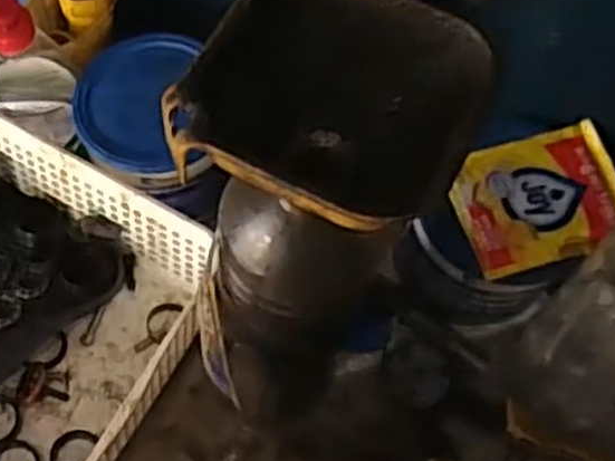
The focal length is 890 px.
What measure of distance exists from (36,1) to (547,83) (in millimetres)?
334

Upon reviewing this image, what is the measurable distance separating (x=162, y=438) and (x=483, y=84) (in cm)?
33.5

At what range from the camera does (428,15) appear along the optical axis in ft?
1.086

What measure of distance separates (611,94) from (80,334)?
34.8cm

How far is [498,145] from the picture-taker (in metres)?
0.563

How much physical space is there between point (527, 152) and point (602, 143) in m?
0.041

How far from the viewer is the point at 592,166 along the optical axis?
56.1cm

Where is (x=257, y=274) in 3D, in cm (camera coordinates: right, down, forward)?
(-2.2, 1.9, 37.9)

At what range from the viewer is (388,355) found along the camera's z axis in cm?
59.3

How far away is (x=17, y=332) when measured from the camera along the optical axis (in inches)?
22.40

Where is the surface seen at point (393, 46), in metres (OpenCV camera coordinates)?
(0.029, -0.066, 0.339)

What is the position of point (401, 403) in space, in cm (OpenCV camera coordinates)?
(5.7, 11.0, 57.6)

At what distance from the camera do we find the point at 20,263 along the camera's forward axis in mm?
590

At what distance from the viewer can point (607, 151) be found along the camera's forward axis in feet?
1.846

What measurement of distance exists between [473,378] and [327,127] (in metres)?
0.292

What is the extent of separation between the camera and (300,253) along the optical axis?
1.245 ft

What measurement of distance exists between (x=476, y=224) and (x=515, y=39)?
0.105 metres

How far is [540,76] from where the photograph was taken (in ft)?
1.806
